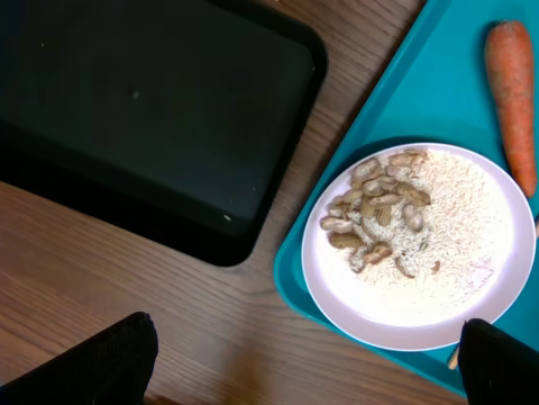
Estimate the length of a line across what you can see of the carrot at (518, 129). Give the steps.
True size ~ 12.7 cm
Edge pixels: (504, 23), (528, 197)
Apparent size = sqrt((528 - 504)**2 + (197 - 23)**2) = 176 px
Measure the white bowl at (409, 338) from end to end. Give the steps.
True size ~ 18.4 cm
Edge pixels: (302, 246), (535, 246)
Apparent size = 535 - 302 = 233 px
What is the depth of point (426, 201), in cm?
28.1
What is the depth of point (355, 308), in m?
0.327
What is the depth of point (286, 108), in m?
0.280
